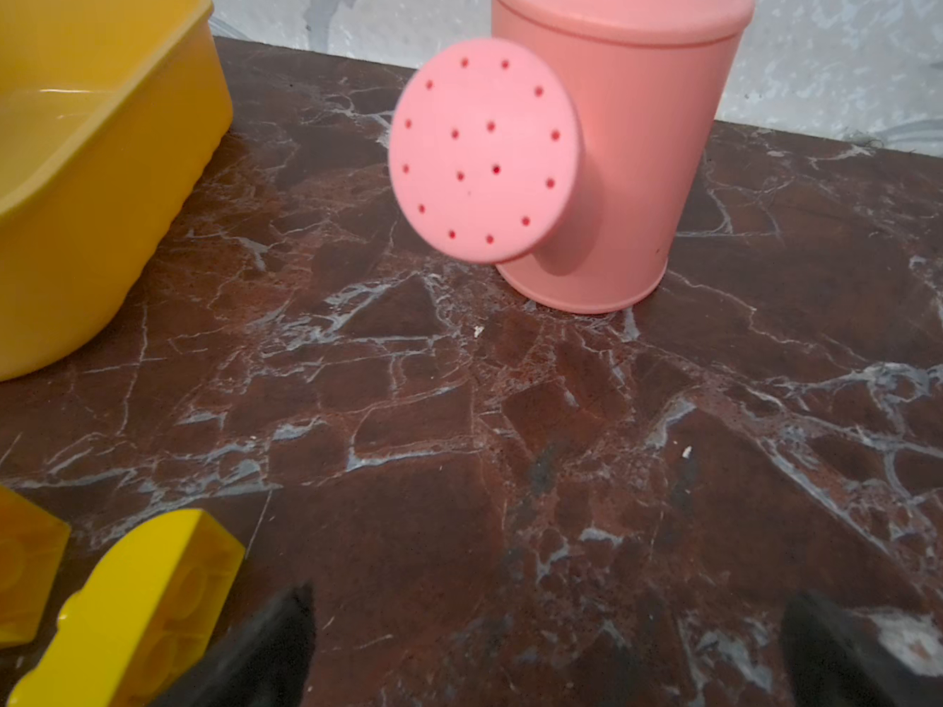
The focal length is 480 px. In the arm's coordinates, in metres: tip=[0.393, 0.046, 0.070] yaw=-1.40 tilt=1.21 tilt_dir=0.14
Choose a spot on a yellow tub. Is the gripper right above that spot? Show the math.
Yellow tub: pixel (56, 117)
Where the gripper would land: (519, 675)
Error right in the picture ≈ -0.288 m
Error up in the picture ≈ 0.265 m
Picture right, in the arm's axes = (cos(yaw), sin(yaw)) = (cos(-1.40), sin(-1.40)) = (0.170, -0.985)
Picture up, in the arm's axes = (-sin(yaw), cos(yaw)) = (0.985, 0.170)
Move = error right × picture right + error up × picture up = -0.288 × (0.170, -0.985) + 0.265 × (0.985, 0.170) = (0.212, 0.329) m
New position = tip + move = (0.393, 0.046) + (0.212, 0.329) = (0.605, 0.375) m
Length of the move = √(0.212² + 0.329²) = 0.391 m
Lined up (within 0.02 m)? 0.391 ≥ 0.02, so no
